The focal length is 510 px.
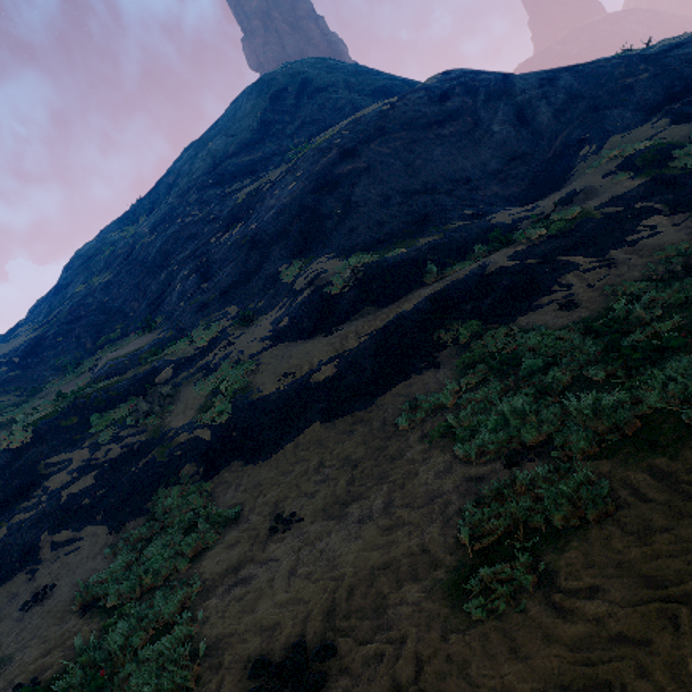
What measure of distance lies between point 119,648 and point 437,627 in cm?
405

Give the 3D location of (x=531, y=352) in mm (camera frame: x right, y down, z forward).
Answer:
(3268, 108, 9019)

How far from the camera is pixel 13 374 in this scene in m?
24.9

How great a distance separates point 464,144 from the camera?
71.5 feet

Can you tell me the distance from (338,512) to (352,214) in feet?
46.4

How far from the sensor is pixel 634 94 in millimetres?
20613

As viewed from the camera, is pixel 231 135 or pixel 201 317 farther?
pixel 231 135

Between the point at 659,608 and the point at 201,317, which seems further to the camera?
the point at 201,317

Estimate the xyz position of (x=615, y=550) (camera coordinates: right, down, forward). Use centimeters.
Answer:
(194, 148, 367)

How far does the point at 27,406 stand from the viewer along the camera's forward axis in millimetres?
18158

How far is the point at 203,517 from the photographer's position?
8.83m

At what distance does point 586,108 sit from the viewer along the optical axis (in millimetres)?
21321

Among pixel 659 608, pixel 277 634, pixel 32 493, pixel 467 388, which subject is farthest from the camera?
pixel 32 493

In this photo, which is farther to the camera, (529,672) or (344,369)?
(344,369)

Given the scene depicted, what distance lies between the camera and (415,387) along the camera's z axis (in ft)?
33.6

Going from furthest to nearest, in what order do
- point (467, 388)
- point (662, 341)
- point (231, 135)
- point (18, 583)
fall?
point (231, 135), point (18, 583), point (467, 388), point (662, 341)

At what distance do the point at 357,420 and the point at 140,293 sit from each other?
1991cm

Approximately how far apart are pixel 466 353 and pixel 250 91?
121ft

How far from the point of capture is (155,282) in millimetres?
25839

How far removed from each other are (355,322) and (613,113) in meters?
15.0

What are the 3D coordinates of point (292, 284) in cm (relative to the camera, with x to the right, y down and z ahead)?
(-184, -210, 1714)

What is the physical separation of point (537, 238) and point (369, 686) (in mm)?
11794

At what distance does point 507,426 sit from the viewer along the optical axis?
6.50 m
